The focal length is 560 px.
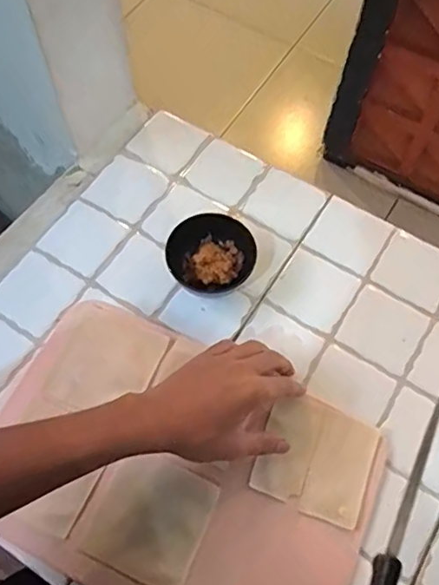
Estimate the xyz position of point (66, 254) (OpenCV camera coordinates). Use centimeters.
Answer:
(-16.9, -4.2, 61.5)

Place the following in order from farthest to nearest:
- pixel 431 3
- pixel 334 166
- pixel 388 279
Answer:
1. pixel 334 166
2. pixel 431 3
3. pixel 388 279

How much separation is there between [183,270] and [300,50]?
187.3 centimetres

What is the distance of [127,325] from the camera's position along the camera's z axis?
576 mm

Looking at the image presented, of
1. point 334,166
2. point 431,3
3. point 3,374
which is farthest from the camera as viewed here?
point 334,166

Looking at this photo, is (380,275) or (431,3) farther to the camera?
(431,3)

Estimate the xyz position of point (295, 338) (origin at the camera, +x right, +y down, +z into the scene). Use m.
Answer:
(0.079, 0.048, 0.579)

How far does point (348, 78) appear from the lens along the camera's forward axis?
1519 millimetres

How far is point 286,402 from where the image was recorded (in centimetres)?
53.9

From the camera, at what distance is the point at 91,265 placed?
612 millimetres

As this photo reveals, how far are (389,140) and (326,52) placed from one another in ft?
2.393

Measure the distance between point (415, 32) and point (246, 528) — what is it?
1.246m

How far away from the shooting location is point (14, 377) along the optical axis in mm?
550

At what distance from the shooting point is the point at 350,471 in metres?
0.513

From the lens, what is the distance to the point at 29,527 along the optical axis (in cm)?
48.9

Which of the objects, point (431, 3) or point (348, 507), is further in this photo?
point (431, 3)

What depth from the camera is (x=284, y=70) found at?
87.36 inches

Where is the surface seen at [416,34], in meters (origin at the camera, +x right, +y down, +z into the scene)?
(0.465, -0.608, 1.330)

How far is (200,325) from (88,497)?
0.655 ft

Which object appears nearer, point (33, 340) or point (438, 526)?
point (438, 526)

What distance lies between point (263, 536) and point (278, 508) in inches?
1.09

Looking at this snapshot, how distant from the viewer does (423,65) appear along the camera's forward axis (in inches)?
54.84

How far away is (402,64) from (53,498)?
1339mm
